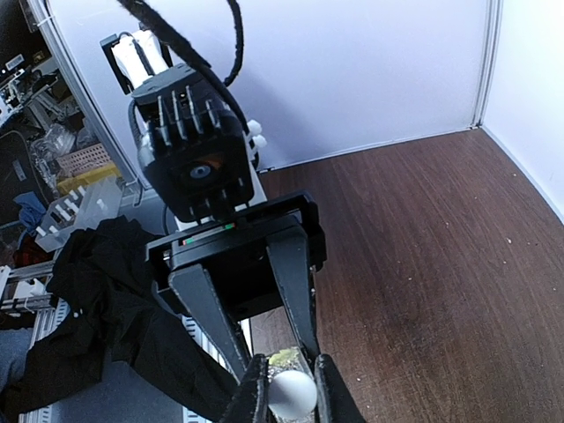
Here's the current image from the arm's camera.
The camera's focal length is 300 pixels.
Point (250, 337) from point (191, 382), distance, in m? 0.127
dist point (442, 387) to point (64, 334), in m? 0.710
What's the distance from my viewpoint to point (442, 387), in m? 0.353
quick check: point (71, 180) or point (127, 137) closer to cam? point (127, 137)
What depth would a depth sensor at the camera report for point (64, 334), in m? 0.470
